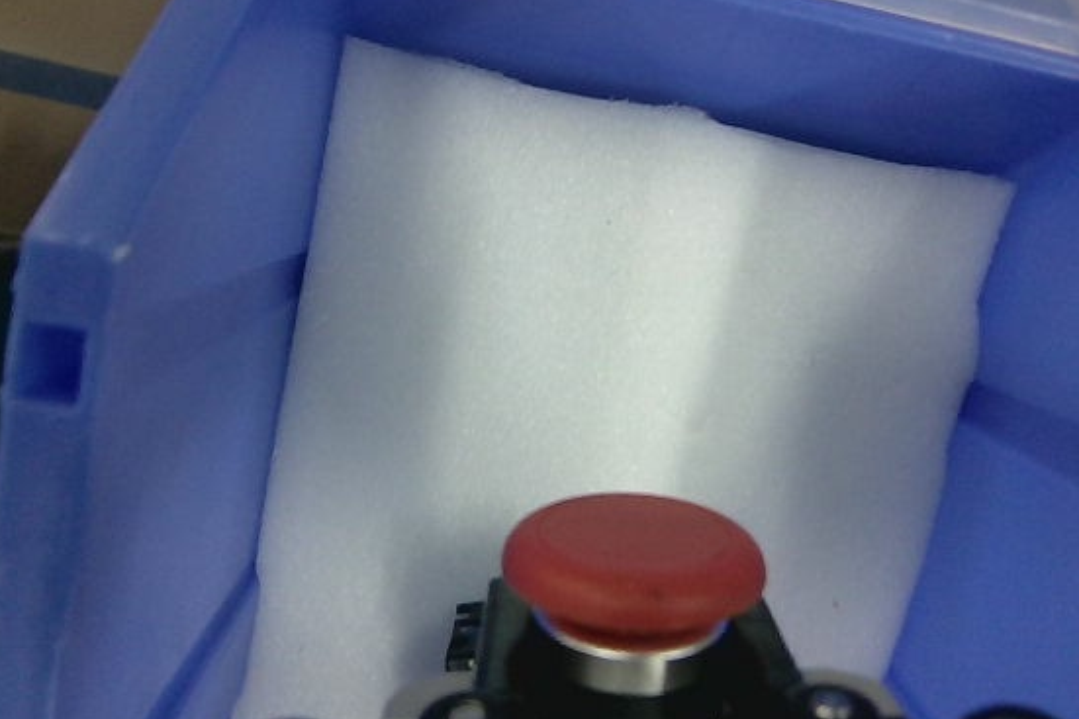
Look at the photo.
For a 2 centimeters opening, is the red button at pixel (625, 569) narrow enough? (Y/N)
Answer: N
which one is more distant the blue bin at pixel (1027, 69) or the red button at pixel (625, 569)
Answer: The blue bin
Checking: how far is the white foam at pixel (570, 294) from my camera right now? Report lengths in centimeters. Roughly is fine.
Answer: 23 centimeters
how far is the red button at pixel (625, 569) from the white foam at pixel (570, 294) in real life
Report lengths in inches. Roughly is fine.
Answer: 4 inches
